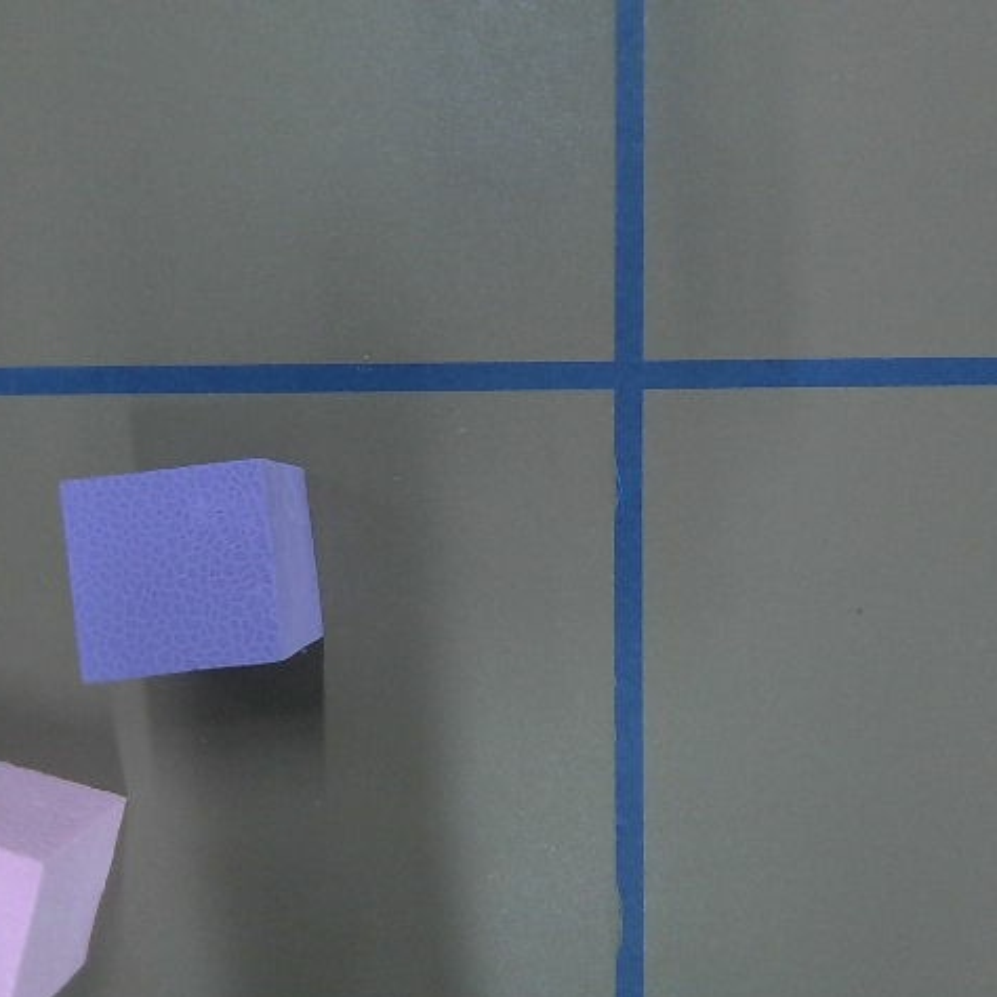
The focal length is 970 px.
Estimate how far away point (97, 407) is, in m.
0.35
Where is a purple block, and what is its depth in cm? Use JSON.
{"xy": [190, 558], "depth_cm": 28.6}
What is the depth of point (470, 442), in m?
0.34
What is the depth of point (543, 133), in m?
0.34
